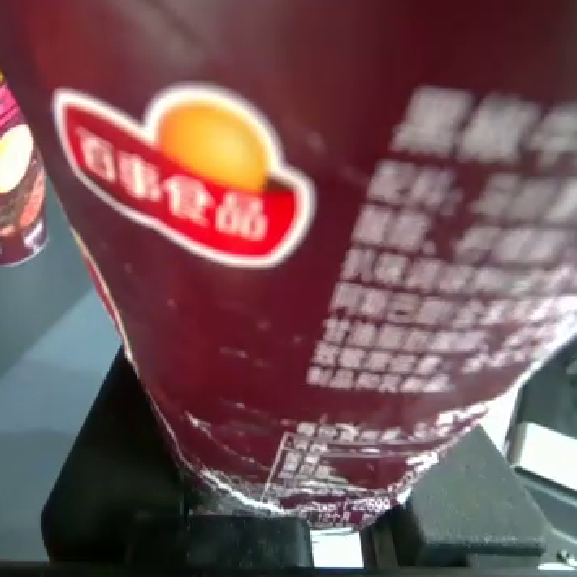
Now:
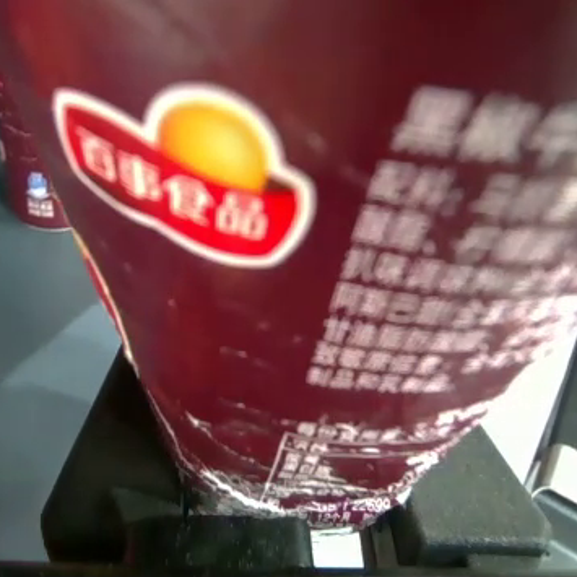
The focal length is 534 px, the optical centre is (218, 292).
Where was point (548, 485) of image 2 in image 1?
[519, 461]
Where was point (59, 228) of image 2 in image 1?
[8, 263]
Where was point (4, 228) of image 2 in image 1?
out of view
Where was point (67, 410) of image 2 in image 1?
[26, 439]
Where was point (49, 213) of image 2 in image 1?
out of view
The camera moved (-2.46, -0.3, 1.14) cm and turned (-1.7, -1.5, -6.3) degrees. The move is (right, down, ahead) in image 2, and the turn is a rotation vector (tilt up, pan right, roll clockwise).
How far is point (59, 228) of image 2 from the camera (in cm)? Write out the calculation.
In image 1: (8, 263)
Lens distortion: small
Without the rotation = (8, 263) rotated by (1.7, 1.5, 6.3) degrees = (29, 226)
Parallax in x = 29 − 59 = -30 px
Pixels from centre = 29 − 218 = -189 px
Depth = (focal length × move right − pixels from centre × move ahead) ÷ parallax = (534 × (-2.46) − (-189) × 1.14) ÷ (-30) = (-1313.64 − (-215.46)) ÷ (-30) = -1098.18 ÷ (-30) = 36.6 cm
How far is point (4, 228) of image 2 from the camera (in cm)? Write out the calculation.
In image 1: out of view, so can't triangulate
Estimated depth ≈ 35.5 cm
